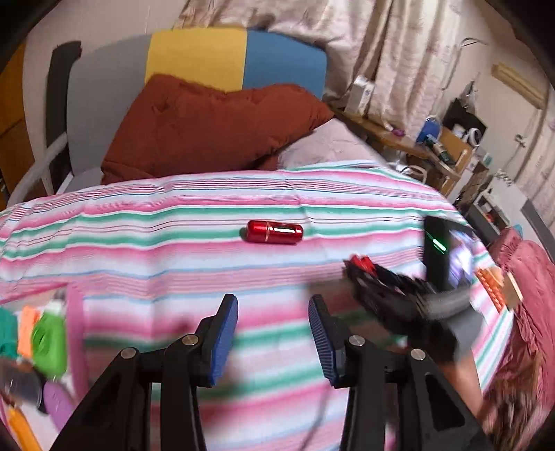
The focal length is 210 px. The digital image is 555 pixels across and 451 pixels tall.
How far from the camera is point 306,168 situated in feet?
1.416

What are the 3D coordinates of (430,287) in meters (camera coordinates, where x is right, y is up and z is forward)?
(0.123, -0.035, 0.131)

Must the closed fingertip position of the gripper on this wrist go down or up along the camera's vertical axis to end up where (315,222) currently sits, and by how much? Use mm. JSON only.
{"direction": "up", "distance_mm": 65}

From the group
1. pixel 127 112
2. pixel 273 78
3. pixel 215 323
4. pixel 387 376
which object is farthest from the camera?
pixel 273 78

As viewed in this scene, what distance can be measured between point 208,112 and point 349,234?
1.163 ft

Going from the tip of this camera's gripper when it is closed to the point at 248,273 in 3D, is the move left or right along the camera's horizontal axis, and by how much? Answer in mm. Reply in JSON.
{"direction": "left", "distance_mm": 26}

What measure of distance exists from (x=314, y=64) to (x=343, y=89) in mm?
337

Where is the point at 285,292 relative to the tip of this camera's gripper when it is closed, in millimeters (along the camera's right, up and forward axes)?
(14, -20, 96)

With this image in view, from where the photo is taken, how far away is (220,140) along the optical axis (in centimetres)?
38.3

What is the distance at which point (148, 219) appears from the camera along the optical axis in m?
0.259

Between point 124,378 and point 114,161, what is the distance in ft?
1.486

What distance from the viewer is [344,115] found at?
0.913m

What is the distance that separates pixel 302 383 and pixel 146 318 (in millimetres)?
163

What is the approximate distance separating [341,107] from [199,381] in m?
1.272

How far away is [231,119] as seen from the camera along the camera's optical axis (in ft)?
1.242

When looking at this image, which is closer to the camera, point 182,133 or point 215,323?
point 215,323

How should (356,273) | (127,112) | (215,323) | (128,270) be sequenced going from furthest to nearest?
(127,112)
(356,273)
(128,270)
(215,323)

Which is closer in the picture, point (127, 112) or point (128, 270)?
point (128, 270)

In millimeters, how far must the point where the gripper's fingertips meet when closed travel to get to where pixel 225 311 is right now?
39

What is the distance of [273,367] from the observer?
169mm

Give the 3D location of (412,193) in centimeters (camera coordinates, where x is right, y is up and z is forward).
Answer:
(38.9, 13.7, 49.1)

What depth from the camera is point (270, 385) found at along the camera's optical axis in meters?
0.157

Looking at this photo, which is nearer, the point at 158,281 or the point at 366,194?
the point at 158,281

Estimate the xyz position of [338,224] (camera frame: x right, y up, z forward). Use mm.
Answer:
(104, 29, 326)

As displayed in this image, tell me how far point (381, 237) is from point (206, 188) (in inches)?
11.78

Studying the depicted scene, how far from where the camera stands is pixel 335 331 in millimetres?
83

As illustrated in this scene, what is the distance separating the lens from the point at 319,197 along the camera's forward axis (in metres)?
0.363
